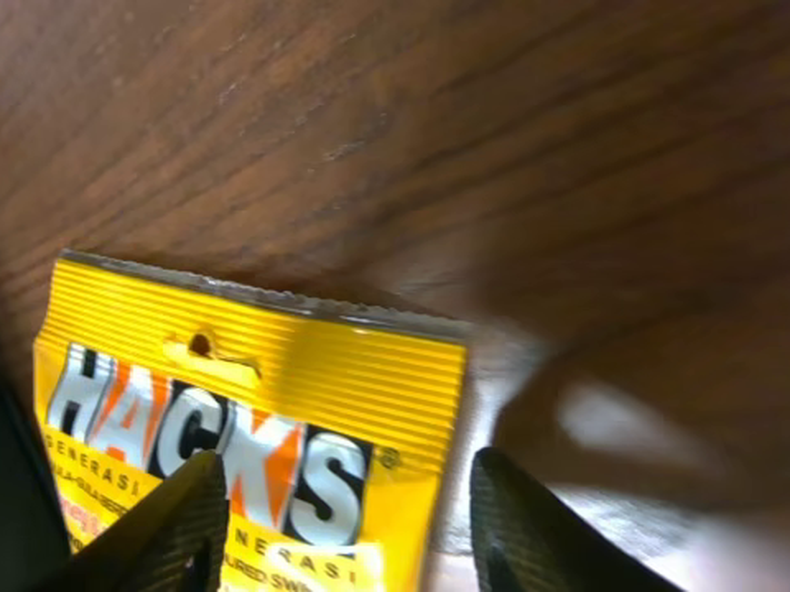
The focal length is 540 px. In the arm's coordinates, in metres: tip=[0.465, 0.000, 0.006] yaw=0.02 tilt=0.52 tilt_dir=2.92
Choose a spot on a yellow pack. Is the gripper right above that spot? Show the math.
Yellow pack: at (191, 362)
Going straight down, the gripper lands at: (352, 476)
Error right in the image ≈ -0.041 m
Error up in the image ≈ 0.012 m
Image right, in the arm's axes = (cos(yaw), sin(yaw)) = (cos(0.02), sin(0.02)) = (1.000, 0.020)
Image up, in the arm's axes = (-sin(yaw), cos(yaw)) = (-0.020, 1.000)
Move = error right × image right + error up × image up = -0.041 × (1.000, 0.020) + 0.012 × (-0.020, 1.000) = (-0.041, 0.011) m
New position = tip + move = (0.465, 0.000) + (-0.041, 0.011) = (0.424, 0.011) m
Length of the move = √((-0.041)² + 0.011²) = 0.042 m
Lined up (within 0.02 m)? 0.042 ≥ 0.02, so no
